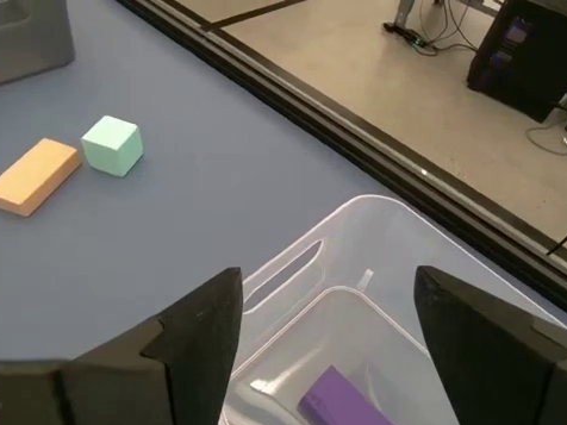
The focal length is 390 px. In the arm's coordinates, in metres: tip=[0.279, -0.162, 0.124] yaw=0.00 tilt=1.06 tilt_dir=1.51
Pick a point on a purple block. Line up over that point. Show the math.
Purple block: pixel (334, 406)
Going straight down, the gripper lands at: (279, 407)
Offset right in the picture ≈ 0.026 m
Offset up in the picture ≈ -0.003 m
Picture right, in the arm's axes = (cos(yaw), sin(yaw)) = (cos(0.00), sin(0.00)) = (1.000, 0.000)
Picture up, in the arm's axes = (-sin(yaw), cos(yaw)) = (0.000, 1.000)
Move = offset right × picture right + offset up × picture up = 0.026 × (1.000, 0.000) + (-0.003) × (0.000, 1.000) = (0.026, -0.003) m
Target = tip + move = (0.279, -0.162) + (0.026, -0.003) = (0.305, -0.165) m
Distance to move = √(0.026² + (-0.003)²) = 0.026 m
Lined up already (within 0.02 m)? 0.026 ≥ 0.02, so no
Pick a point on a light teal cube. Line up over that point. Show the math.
Light teal cube: pixel (112, 143)
Going straight down, the gripper lands at: (279, 407)
Offset right in the picture ≈ -0.130 m
Offset up in the picture ≈ 0.165 m
Picture right, in the arm's axes = (cos(yaw), sin(yaw)) = (cos(0.00), sin(0.00)) = (1.000, 0.000)
Picture up, in the arm's axes = (-sin(yaw), cos(yaw)) = (0.000, 1.000)
Move = offset right × picture right + offset up × picture up = -0.130 × (1.000, 0.000) + 0.165 × (0.000, 1.000) = (-0.130, 0.165) m
Target = tip + move = (0.279, -0.162) + (-0.130, 0.165) = (0.149, 0.003) m
Distance to move = √((-0.130)² + 0.165²) = 0.210 m
Lined up already (within 0.02 m)? 0.210 ≥ 0.02, so no
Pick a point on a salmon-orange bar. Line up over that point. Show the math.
Salmon-orange bar: pixel (24, 185)
Going straight down, the gripper lands at: (279, 407)
Offset right in the picture ≈ -0.179 m
Offset up in the picture ≈ 0.125 m
Picture right, in the arm's axes = (cos(yaw), sin(yaw)) = (cos(0.00), sin(0.00)) = (1.000, 0.000)
Picture up, in the arm's axes = (-sin(yaw), cos(yaw)) = (0.000, 1.000)
Move = offset right × picture right + offset up × picture up = -0.179 × (1.000, 0.000) + 0.125 × (0.000, 1.000) = (-0.179, 0.125) m
Target = tip + move = (0.279, -0.162) + (-0.179, 0.125) = (0.100, -0.037) m
Distance to move = √((-0.179)² + 0.125²) = 0.218 m
Lined up already (within 0.02 m)? 0.218 ≥ 0.02, so no
